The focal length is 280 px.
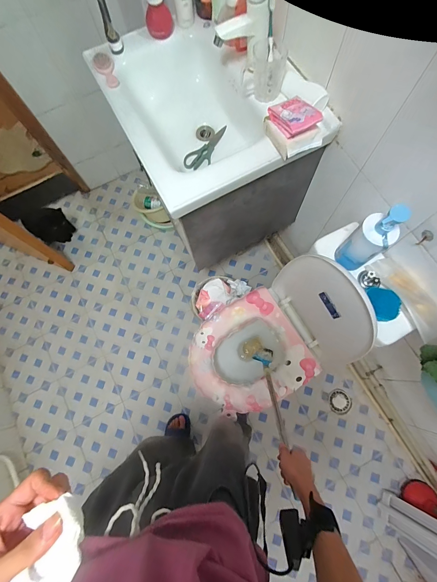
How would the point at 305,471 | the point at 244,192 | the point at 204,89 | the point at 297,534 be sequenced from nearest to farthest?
the point at 297,534 < the point at 305,471 < the point at 244,192 < the point at 204,89

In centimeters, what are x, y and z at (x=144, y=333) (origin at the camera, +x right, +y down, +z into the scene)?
(-39.5, 23.0, 150.1)

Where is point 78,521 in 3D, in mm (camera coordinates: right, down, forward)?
(-116, 192, 233)

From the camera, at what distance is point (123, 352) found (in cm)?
147.8

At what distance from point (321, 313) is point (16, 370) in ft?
4.956

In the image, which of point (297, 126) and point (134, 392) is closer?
point (297, 126)

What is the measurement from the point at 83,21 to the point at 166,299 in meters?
1.202

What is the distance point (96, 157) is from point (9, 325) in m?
1.057

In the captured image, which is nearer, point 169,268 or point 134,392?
point 134,392

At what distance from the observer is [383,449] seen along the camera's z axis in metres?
1.341

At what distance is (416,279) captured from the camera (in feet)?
2.509

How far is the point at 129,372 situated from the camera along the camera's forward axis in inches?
57.31

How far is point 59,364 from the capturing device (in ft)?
4.852

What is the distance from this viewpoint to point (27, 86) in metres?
1.205

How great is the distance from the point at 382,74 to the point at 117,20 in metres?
1.075

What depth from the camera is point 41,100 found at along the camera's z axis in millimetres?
1273

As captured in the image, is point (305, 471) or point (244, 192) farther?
point (244, 192)

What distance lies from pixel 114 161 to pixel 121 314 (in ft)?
3.085

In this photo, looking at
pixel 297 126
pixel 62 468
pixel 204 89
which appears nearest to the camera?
pixel 297 126

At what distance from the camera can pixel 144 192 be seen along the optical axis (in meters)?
1.541

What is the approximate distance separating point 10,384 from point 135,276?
0.830 m

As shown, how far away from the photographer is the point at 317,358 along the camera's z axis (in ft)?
3.324

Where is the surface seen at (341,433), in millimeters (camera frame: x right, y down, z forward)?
(598, 694, 1366)
